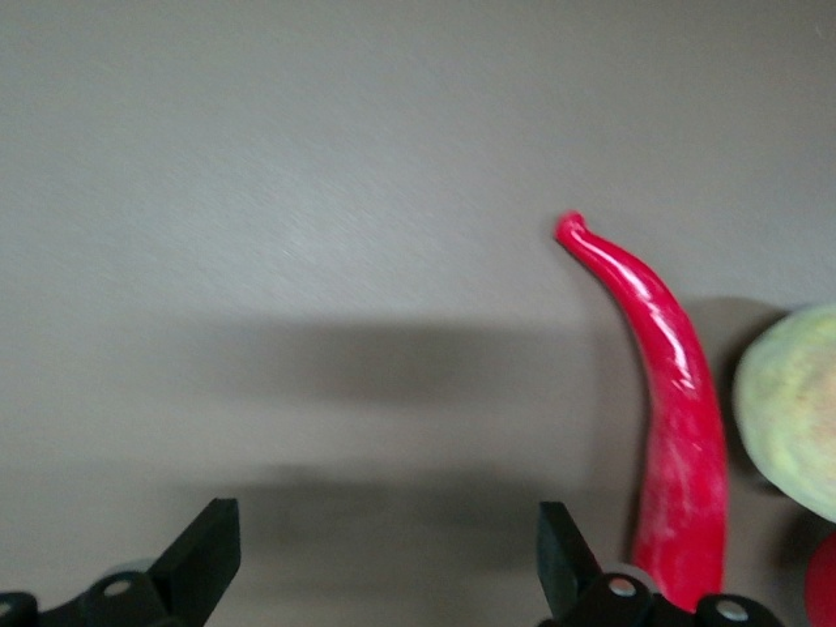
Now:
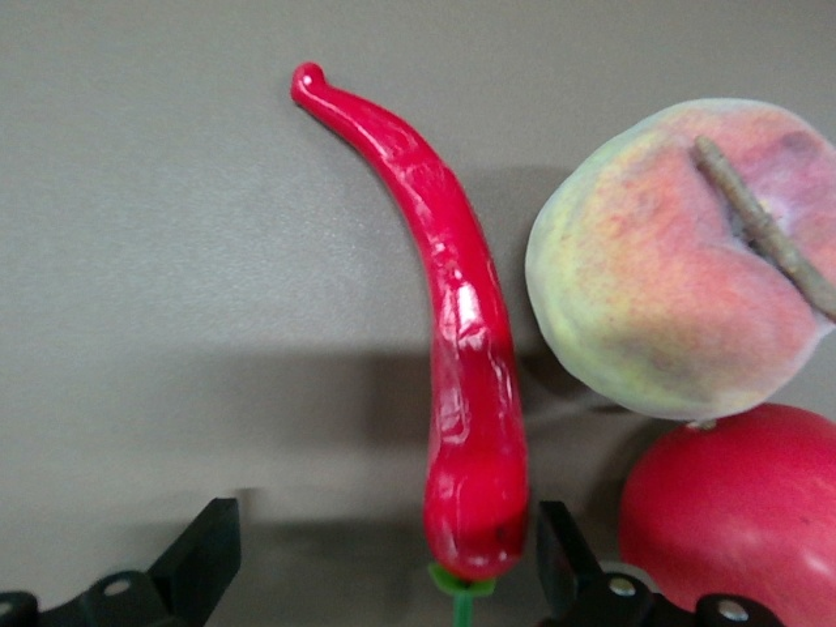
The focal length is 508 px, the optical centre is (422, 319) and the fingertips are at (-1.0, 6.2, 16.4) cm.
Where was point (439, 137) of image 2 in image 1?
[664, 269]
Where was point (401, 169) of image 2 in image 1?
[650, 309]
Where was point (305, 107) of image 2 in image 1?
[564, 245]
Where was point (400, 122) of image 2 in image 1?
[648, 270]
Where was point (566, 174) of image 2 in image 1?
[765, 308]
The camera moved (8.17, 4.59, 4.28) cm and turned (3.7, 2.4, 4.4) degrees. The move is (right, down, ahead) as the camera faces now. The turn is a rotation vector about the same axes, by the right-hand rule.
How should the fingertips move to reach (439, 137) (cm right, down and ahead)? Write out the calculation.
Match in image 1: (664, 269)
Lens distortion: small
Without the rotation = (664, 269) rotated by (-3.7, -2.4, -4.4) degrees = (634, 285)
Shift in x = 634 - 439 = 195 px
Pixels from centre = 634 - 422 = 212 px
Depth = (focal length · move right - pixels from centre · move ahead) / shift = (508 · 8.17 - 212 · 4.28) / 195 = (4150.36 - 907.36) / 195 = 3243 / 195 = 16.6 cm
Right of the camera = (x - centre x) · depth / focal length = (439 - 422) · 16.6 / 508 = 0.6 cm
Down from the camera = (y - centre y) · depth / focal length = (137 - 319) · 16.6 / 508 = -5.9 cm
Offset = (right, down, depth) - fingertips = (0.6, -5.9, 16.6) - (-1.0, 6.2, 16.4) = (1.6, -12.1, 0.2) cm
Between the fingers? no
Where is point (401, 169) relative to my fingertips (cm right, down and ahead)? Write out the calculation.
Match in image 1: (650, 309)
Lens distortion: small
Without the rotation = (650, 309) rotated by (-3.7, -2.4, -4.4) degrees = (625, 325)
Shift in x = 625 - 401 = 224 px
Pixels from centre = 625 - 422 = 203 px
Depth = (focal length · move right - pixels from centre · move ahead) / shift = (508 · 8.17 - 203 · 4.28) / 224 = (4150.36 - 868.84) / 224 = 3281.52 / 224 = 14.6 cm
Right of the camera = (x - centre x) · depth / focal length = (401 - 422) · 14.6 / 508 = -0.6 cm
Down from the camera = (y - centre y) · depth / focal length = (169 - 319) · 14.6 / 508 = -4.3 cm
Offset = (right, down, depth) - fingertips = (-0.6, -4.3, 14.6) - (-1.0, 6.2, 16.4) = (0.4, -10.5, -1.8) cm
Between the fingers? no
